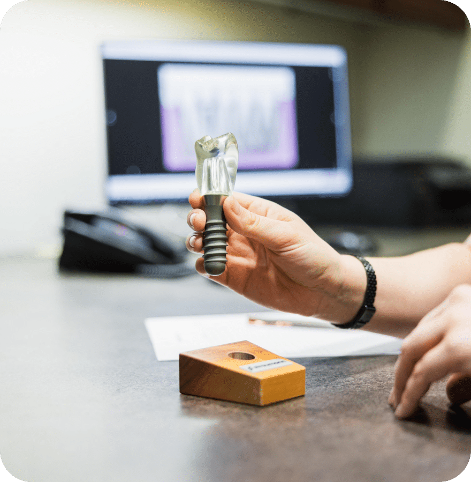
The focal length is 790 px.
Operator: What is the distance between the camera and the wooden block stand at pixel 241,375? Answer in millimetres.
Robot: 607 millimetres
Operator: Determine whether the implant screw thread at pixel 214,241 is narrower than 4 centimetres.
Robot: Yes
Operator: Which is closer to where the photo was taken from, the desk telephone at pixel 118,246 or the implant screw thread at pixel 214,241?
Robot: The implant screw thread
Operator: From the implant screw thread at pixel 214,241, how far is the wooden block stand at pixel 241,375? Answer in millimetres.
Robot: 112 millimetres
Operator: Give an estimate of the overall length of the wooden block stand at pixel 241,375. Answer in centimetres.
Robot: 9.9 centimetres
